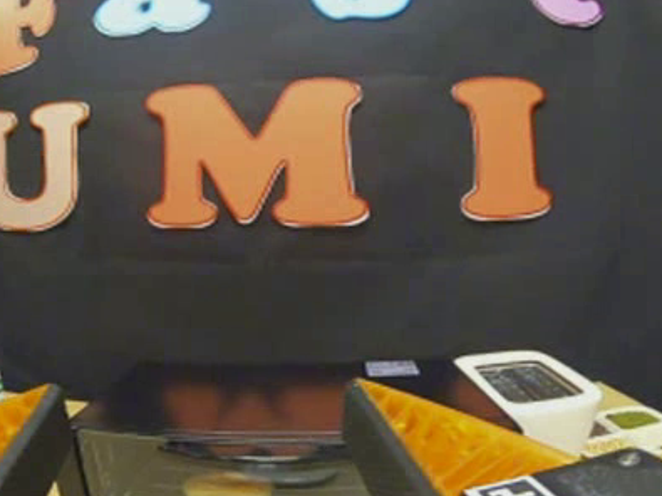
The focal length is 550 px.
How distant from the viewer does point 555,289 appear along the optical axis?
935 millimetres

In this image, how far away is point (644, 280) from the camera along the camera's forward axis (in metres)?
0.937

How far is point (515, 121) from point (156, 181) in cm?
64.1

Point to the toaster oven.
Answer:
[230, 466]

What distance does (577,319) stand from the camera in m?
0.941

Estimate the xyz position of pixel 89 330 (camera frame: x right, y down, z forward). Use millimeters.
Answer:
(-436, 184, 932)

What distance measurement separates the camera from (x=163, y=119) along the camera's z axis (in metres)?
0.893

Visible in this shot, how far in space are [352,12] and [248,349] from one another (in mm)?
702

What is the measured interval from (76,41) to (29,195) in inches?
13.95

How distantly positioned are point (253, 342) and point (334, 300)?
0.161 meters

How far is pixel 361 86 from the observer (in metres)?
0.896

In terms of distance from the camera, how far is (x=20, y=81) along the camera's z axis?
0.887m

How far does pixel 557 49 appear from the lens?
90.1cm

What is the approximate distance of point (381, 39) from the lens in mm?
891

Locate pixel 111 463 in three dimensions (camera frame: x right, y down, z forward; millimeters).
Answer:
(-170, 210, 397)
